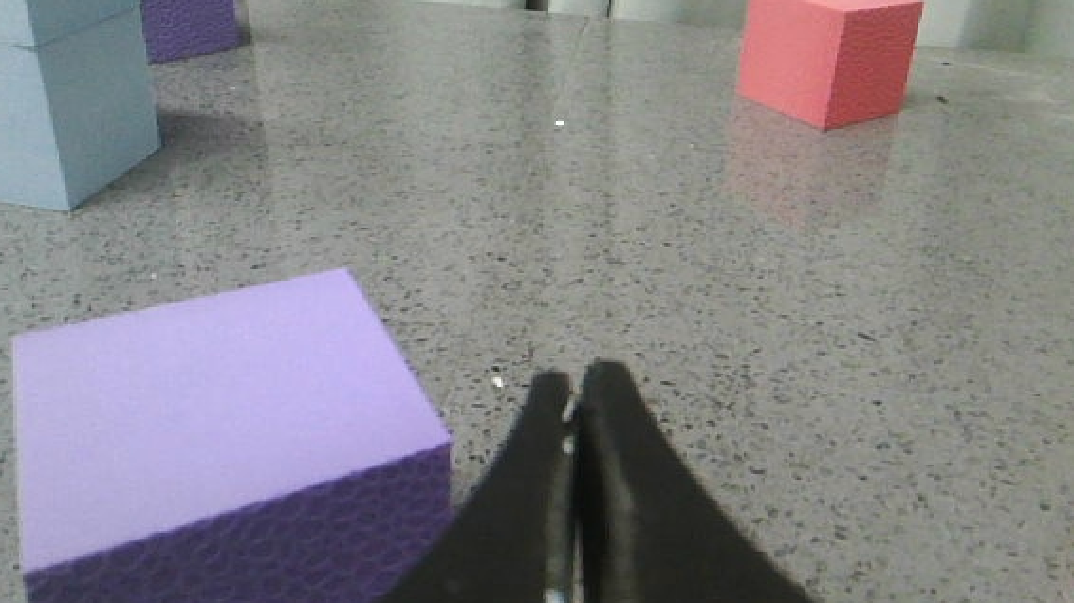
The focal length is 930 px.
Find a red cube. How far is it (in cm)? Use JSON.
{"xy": [826, 52], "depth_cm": 44.7}
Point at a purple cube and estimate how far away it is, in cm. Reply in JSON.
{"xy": [236, 452], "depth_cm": 14.6}
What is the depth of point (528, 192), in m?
0.37
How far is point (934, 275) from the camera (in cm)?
33.4
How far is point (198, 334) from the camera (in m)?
0.17
